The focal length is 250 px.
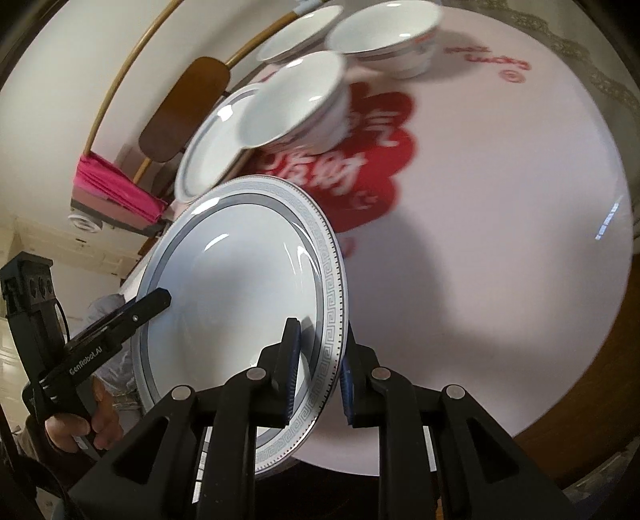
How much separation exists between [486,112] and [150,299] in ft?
1.003

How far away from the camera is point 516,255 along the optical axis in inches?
4.48

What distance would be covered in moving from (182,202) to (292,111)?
0.684 feet

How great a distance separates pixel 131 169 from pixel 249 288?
205.8cm

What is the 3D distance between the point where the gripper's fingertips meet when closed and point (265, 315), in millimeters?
39

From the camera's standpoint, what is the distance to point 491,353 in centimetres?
11.1

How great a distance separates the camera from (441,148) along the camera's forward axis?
150 millimetres

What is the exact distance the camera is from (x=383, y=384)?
0.224 feet

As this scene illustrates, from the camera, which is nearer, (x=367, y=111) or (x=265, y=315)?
(x=265, y=315)

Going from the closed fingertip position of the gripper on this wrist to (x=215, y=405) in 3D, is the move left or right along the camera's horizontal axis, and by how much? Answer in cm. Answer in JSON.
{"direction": "left", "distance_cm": 3.3}

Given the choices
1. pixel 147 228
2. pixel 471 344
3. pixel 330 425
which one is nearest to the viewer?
pixel 471 344

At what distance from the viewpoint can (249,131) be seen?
0.601ft

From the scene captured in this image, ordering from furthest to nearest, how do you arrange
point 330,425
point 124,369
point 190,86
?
1. point 124,369
2. point 190,86
3. point 330,425

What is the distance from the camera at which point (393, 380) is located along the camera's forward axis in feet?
0.228

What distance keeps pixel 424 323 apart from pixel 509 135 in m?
0.153

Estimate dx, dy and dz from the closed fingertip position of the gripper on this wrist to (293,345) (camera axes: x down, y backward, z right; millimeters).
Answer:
(-5, 36, -10)

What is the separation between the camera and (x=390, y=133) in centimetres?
17.3

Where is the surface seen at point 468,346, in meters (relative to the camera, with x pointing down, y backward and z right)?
(0.049, -0.121, 0.090)

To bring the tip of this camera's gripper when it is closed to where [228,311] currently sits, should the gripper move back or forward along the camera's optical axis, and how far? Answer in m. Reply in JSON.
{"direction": "forward", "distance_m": 0.038}

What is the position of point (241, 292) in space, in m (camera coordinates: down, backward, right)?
(0.020, -0.164, -0.052)

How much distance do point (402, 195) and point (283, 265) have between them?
0.311ft

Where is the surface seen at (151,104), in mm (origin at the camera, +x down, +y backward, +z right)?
(-1004, -1045, -1038)

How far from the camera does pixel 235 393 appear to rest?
0.063m

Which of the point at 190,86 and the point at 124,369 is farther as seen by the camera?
the point at 124,369

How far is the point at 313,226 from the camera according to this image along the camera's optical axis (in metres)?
0.126

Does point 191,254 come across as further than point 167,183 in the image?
No

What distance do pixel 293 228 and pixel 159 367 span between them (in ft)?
0.524
